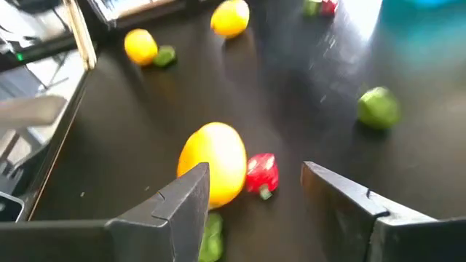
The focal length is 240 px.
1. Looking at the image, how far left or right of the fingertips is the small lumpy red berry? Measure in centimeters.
right 1 centimeter
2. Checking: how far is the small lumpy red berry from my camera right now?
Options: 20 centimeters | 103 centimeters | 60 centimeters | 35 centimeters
20 centimeters
